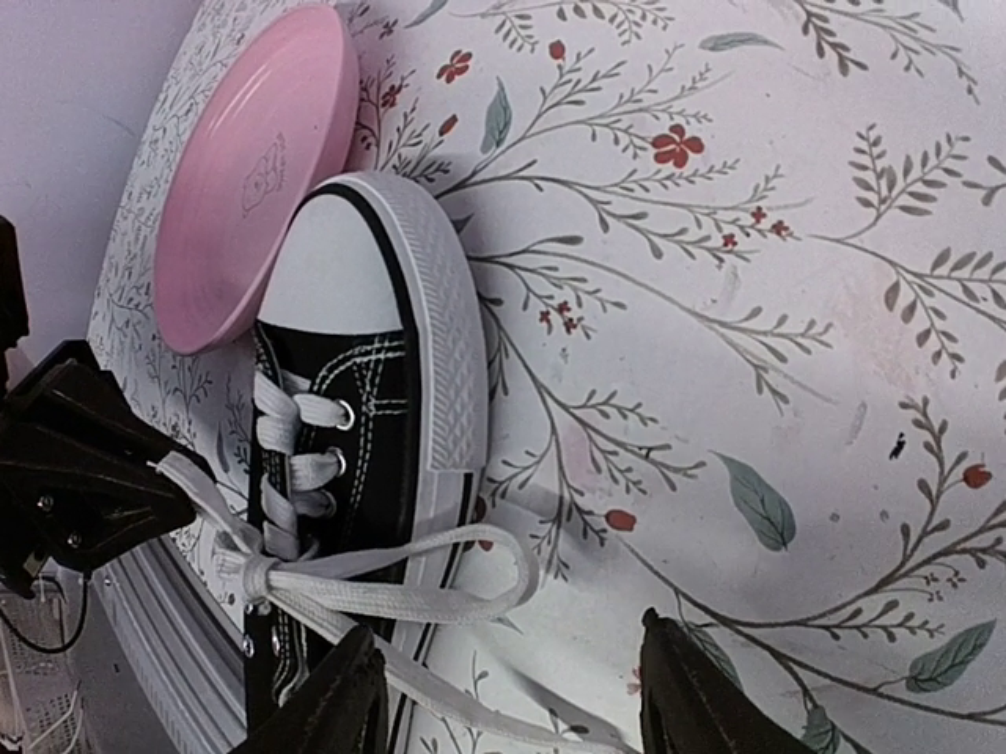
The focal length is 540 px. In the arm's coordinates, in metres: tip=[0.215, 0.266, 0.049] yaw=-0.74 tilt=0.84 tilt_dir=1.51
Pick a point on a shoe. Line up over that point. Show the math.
Shoe: pixel (371, 393)
Spot straight below the gripper: (607, 601)
Offset right in the picture ≈ -0.051 m
Offset up in the picture ≈ 0.055 m
Picture right, in the arm's axes = (cos(yaw), sin(yaw)) = (cos(-0.74), sin(-0.74)) = (0.738, -0.674)
Picture up, in the arm's axes = (-sin(yaw), cos(yaw)) = (0.674, 0.738)
Move = offset right * picture right + offset up * picture up = -0.051 * (0.738, -0.674) + 0.055 * (0.674, 0.738) = (-0.001, 0.075) m
Target = tip + move = (0.215, 0.266) + (-0.001, 0.075) = (0.214, 0.341) m
Distance to move = sqrt((-0.001)^2 + 0.075^2) = 0.075 m
Lined up before the move (within 0.02 m)? 0.075 >= 0.02, so no
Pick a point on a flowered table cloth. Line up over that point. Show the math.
Flowered table cloth: pixel (725, 208)
Spot straight below the gripper: (607, 601)
Offset right in the picture ≈ 0.038 m
Offset up in the picture ≈ 0.096 m
Picture right, in the arm's axes = (cos(yaw), sin(yaw)) = (cos(-0.74), sin(-0.74)) = (0.738, -0.674)
Picture up, in the arm's axes = (-sin(yaw), cos(yaw)) = (0.674, 0.738)
Move = offset right * picture right + offset up * picture up = 0.038 * (0.738, -0.674) + 0.096 * (0.674, 0.738) = (0.093, 0.045) m
Target = tip + move = (0.215, 0.266) + (0.093, 0.045) = (0.308, 0.311) m
Distance to move = sqrt(0.093^2 + 0.045^2) = 0.103 m
Lined up before the move (within 0.02 m)? 0.103 >= 0.02, so no
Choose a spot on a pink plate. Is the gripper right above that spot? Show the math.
Pink plate: pixel (274, 129)
Spot straight below the gripper: (607, 601)
Offset right in the picture ≈ -0.176 m
Offset up in the picture ≈ 0.216 m
Picture right, in the arm's axes = (cos(yaw), sin(yaw)) = (cos(-0.74), sin(-0.74)) = (0.738, -0.674)
Picture up, in the arm's axes = (-sin(yaw), cos(yaw)) = (0.674, 0.738)
Move = offset right * picture right + offset up * picture up = -0.176 * (0.738, -0.674) + 0.216 * (0.674, 0.738) = (0.016, 0.278) m
Target = tip + move = (0.215, 0.266) + (0.016, 0.278) = (0.231, 0.544) m
Distance to move = sqrt(0.016^2 + 0.278^2) = 0.278 m
Lined up (within 0.02 m)? 0.278 >= 0.02, so no
